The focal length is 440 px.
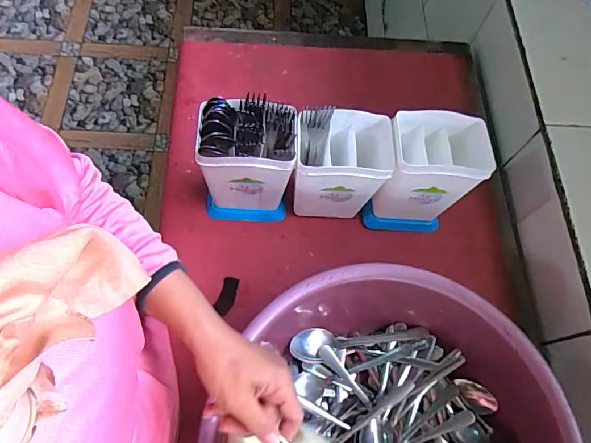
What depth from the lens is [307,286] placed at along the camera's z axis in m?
0.511

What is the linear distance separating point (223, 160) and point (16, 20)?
1.646 meters

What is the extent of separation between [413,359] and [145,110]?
1316mm

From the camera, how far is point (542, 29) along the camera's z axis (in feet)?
2.412

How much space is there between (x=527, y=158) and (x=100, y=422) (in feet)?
2.308

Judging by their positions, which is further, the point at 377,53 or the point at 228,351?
the point at 377,53

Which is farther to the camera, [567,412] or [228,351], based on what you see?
[567,412]

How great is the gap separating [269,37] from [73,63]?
110.5cm

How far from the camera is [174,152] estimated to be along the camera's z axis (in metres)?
0.704

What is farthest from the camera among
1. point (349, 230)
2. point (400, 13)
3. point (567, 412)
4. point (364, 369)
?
point (400, 13)

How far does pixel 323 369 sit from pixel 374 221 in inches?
9.24

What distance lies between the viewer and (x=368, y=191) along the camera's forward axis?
587 millimetres

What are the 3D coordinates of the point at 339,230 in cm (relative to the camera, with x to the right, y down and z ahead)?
(6.8, 1.4, 68.0)

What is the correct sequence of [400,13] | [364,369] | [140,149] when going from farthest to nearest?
[400,13]
[140,149]
[364,369]

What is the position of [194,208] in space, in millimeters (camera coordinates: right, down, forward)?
(-155, -20, 667)

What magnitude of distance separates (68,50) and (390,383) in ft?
5.342

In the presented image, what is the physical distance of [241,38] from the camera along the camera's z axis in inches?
32.24

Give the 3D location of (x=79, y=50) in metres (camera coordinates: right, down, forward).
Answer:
(-0.796, -0.630, 1.586)

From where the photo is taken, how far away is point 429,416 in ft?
1.800

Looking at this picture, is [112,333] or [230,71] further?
[230,71]

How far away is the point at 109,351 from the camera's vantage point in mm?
271

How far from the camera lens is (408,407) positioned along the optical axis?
54.8 centimetres

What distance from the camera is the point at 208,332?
1.123 feet
